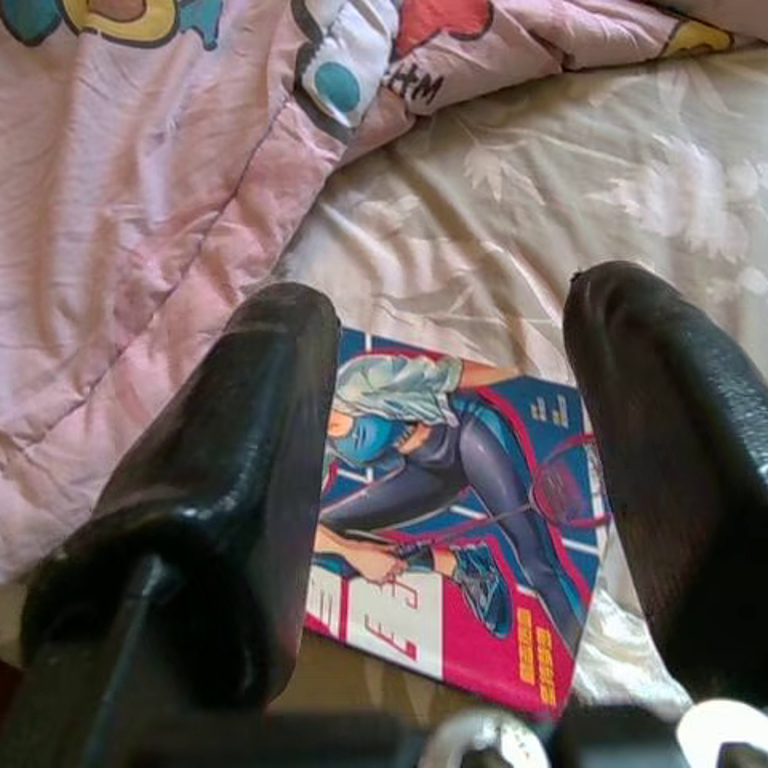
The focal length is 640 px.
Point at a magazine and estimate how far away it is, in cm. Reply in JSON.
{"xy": [450, 511], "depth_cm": 29.8}
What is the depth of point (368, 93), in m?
0.377
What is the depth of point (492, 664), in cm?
26.7
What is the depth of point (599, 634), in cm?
27.2
